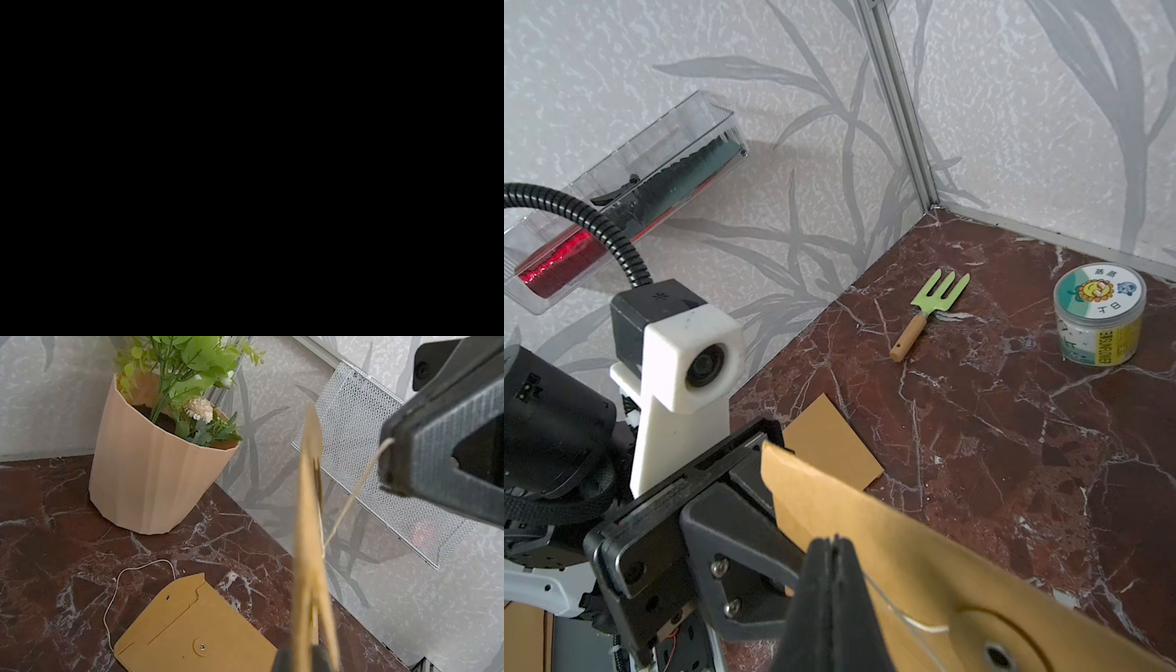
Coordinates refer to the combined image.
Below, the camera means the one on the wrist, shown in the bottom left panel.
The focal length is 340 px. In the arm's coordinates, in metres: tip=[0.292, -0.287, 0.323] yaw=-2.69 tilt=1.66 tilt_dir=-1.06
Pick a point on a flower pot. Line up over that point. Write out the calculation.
Flower pot: at (151, 480)
Going straight down, the gripper lands at: (301, 663)
Error right in the image ≈ -0.127 m
Error up in the image ≈ 0.366 m
Image right, in the arm's axes = (cos(yaw), sin(yaw)) = (cos(-2.69), sin(-2.69)) = (-0.900, -0.436)
Image up, in the arm's axes = (-sin(yaw), cos(yaw)) = (0.436, -0.900)
Move = error right × image right + error up × image up = -0.127 × (-0.900, -0.436) + 0.366 × (0.436, -0.900) = (0.274, -0.274) m
Goal = tip + move = (0.292, -0.287) + (0.274, -0.274) = (0.566, -0.561) m
Distance to move = √(0.274² + (-0.274)²) = 0.387 m
Already lined up (within 0.02 m)? 0.387 ≥ 0.02, so no
